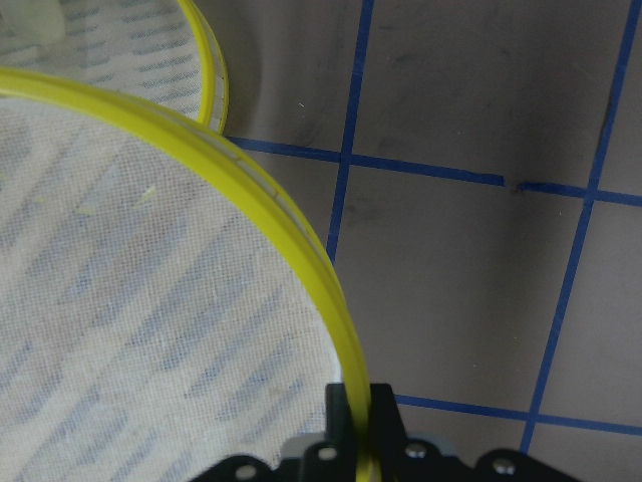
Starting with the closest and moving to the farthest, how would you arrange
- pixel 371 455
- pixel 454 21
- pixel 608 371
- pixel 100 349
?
pixel 371 455, pixel 100 349, pixel 454 21, pixel 608 371

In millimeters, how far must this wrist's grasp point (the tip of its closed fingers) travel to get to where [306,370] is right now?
23

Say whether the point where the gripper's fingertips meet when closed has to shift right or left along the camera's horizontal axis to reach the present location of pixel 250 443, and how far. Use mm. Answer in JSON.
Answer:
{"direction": "left", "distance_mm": 39}

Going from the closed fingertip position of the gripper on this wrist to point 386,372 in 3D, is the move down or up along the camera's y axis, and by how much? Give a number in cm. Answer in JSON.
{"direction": "down", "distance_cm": 7.9}

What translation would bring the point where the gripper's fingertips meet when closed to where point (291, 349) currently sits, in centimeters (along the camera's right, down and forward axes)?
(-2.3, -2.0, 0.5)

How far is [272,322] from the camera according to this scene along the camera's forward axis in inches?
6.45

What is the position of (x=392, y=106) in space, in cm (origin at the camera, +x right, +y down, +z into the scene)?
(6.1, -12.1, 42.8)

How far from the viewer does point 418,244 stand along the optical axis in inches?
17.84

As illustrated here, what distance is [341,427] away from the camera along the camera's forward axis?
0.418 ft

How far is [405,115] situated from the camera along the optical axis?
1.408 feet

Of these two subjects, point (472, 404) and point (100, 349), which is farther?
point (472, 404)

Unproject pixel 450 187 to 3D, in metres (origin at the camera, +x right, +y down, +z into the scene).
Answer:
(0.118, -0.048, 0.441)

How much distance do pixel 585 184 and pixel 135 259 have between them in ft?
1.38

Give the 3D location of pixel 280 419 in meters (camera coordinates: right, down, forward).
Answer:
(-0.017, 0.067, 0.171)

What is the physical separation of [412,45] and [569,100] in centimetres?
15.2

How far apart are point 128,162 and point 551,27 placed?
1.334 feet

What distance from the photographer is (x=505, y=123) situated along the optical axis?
42.8cm

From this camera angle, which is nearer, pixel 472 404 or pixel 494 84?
pixel 494 84

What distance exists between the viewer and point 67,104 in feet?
0.41

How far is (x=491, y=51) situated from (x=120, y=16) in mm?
317

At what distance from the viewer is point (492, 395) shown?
483 mm

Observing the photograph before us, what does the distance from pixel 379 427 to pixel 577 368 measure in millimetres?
431

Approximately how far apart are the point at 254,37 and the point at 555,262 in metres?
0.36

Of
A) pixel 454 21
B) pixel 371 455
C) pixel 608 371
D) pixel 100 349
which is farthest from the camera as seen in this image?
pixel 608 371

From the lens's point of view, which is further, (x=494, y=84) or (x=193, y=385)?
(x=494, y=84)

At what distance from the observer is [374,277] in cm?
46.1

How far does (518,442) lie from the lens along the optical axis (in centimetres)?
49.3
